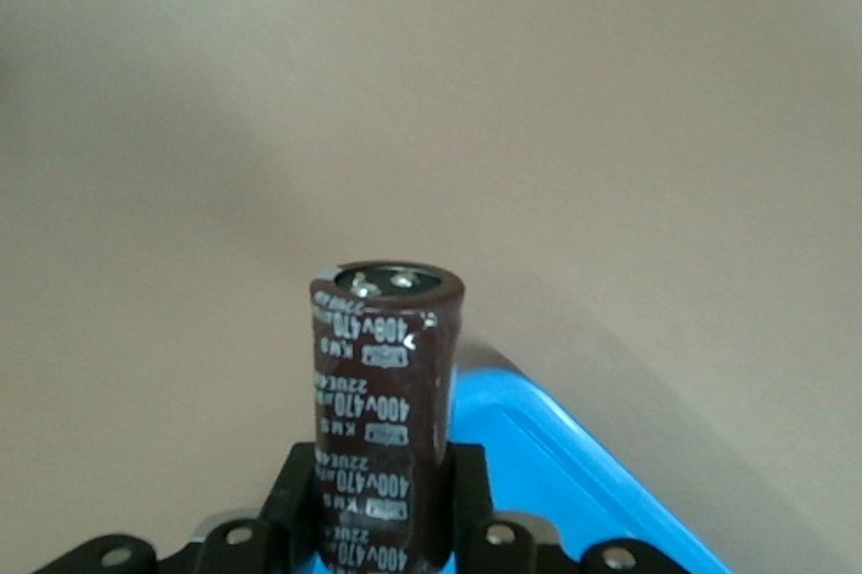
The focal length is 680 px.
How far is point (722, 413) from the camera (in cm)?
34.0
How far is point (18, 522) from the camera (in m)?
0.34
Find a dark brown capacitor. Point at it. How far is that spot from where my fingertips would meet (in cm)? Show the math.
Where the fingertips would meet: pixel (385, 507), depth ≈ 16.4 cm
Dark brown capacitor: pixel (380, 399), depth ≈ 12.7 cm
Forward = object depth - fingertip depth = 12.7 - 16.4 = -3.7 cm
Right of the fingertips ≈ 0.1 cm
Down from the fingertips ≈ -3.4 cm
Straight-line distance = sqrt(forward^2 + right^2 + down^2) = sqrt((-3.7)^2 + 0.1^2 + (-3.4)^2) = 5.0 cm
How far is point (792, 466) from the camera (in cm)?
34.3
